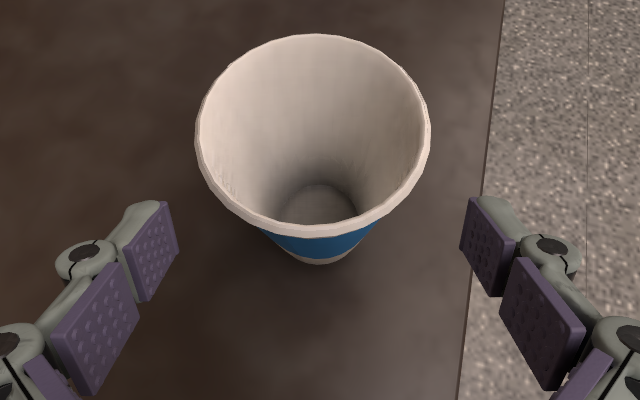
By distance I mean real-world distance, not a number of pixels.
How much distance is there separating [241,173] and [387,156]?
0.07 metres

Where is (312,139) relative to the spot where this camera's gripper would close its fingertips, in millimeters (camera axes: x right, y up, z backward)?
(-4, 45, -86)

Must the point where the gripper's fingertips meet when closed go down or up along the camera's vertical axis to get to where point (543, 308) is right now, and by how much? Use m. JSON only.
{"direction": "down", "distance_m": 0.018}

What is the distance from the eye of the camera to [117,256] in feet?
0.36

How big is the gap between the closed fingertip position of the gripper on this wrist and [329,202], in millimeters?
127

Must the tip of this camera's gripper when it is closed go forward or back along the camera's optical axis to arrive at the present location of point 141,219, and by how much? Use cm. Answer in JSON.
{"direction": "back", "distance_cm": 1.8}

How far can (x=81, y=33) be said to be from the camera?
33.3 cm

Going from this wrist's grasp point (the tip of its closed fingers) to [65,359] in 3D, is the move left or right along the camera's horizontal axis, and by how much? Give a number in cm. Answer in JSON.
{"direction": "left", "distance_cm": 5.7}

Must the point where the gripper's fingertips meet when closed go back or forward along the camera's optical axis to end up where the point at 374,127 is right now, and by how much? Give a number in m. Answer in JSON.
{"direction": "forward", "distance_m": 0.053}

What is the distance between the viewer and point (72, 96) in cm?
30.8

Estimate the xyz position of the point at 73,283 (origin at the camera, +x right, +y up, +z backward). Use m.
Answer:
(-0.064, -0.022, -0.098)

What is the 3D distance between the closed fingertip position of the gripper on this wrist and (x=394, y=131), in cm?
6.5

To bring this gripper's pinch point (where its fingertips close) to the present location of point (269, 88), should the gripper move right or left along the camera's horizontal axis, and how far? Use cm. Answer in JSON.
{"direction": "left", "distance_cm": 2.4}

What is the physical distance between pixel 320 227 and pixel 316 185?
5.61 inches

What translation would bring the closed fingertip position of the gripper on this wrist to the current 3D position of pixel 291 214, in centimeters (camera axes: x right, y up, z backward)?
(-1.9, -0.2, -12.4)

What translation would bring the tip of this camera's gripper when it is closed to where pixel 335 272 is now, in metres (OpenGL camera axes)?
(0.011, -0.040, -0.111)

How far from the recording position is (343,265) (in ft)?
0.83

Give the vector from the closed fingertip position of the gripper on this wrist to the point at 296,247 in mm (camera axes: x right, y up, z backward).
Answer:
(-10, -14, -36)

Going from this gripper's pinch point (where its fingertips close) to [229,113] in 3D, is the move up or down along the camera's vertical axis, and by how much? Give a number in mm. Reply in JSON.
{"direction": "up", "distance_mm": 47}

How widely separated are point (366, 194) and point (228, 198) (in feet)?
0.39
